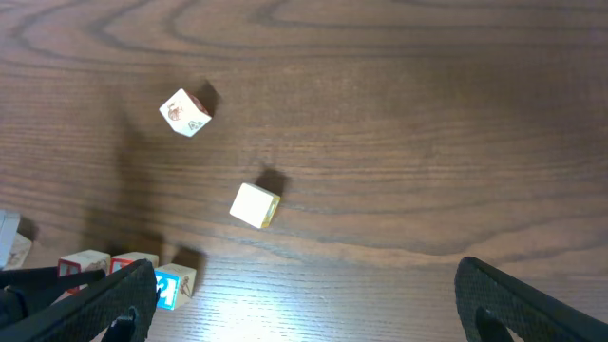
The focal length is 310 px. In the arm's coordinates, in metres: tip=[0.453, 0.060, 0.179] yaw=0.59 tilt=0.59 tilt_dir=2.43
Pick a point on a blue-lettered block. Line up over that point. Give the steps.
Blue-lettered block: pixel (176, 275)
Where the gripper would land: (339, 237)
Error right in the picture ≈ -0.142 m
Error up in the picture ≈ -0.034 m
Picture right, in the arm's axes = (cos(yaw), sin(yaw)) = (cos(0.59), sin(0.59)) = (0.831, 0.556)
Picture up, in the arm's axes = (-sin(yaw), cos(yaw)) = (-0.556, 0.831)
Move = error right × picture right + error up × picture up = -0.142 × (0.831, 0.556) + (-0.034) × (-0.556, 0.831) = (-0.099, -0.107) m
Goal = tip + move = (0.453, 0.060) + (-0.099, -0.107) = (0.354, -0.047) m
Length of the move = √((-0.099)² + (-0.107)²) = 0.146 m
Lined up to begin with (within 0.02 m)? 0.146 ≥ 0.02, so no
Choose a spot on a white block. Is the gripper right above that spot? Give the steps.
White block: pixel (184, 113)
Where the gripper would land: (339, 237)
Error right in the picture ≈ -0.139 m
Error up in the picture ≈ 0.112 m
Picture right, in the arm's axes = (cos(yaw), sin(yaw)) = (cos(0.59), sin(0.59)) = (0.831, 0.556)
Picture up, in the arm's axes = (-sin(yaw), cos(yaw)) = (-0.556, 0.831)
Move = error right × picture right + error up × picture up = -0.139 × (0.831, 0.556) + 0.112 × (-0.556, 0.831) = (-0.178, 0.016) m
Goal = tip + move = (0.453, 0.060) + (-0.178, 0.016) = (0.275, 0.076) m
Length of the move = √((-0.178)² + 0.016²) = 0.179 m
Lined up (within 0.02 m)? 0.179 ≥ 0.02, so no
